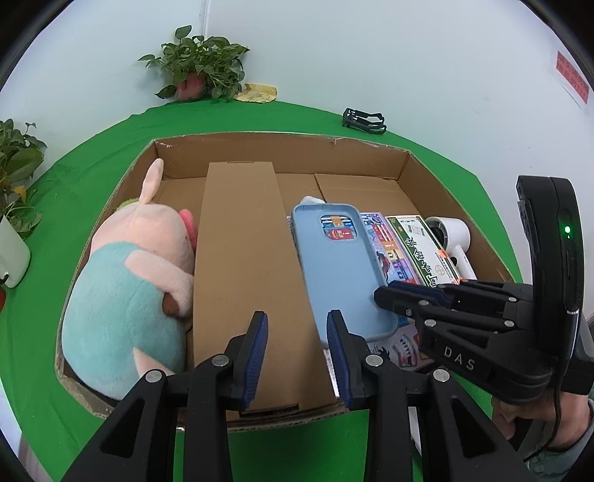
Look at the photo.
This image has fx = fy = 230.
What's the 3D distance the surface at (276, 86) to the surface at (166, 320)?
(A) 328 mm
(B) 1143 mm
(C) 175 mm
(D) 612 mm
(B)
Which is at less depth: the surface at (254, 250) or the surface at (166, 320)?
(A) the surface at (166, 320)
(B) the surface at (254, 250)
(A)
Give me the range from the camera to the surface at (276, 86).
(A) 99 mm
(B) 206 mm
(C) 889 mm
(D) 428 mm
(C)
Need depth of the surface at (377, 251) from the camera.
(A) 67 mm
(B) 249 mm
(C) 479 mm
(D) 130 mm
(B)
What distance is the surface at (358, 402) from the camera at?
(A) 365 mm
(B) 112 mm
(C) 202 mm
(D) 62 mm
(D)
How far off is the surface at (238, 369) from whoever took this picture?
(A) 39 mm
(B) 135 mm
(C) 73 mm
(C)
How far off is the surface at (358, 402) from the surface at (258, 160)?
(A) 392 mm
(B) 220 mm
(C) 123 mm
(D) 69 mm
(A)
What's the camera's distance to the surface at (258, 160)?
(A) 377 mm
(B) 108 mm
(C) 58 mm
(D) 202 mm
(A)
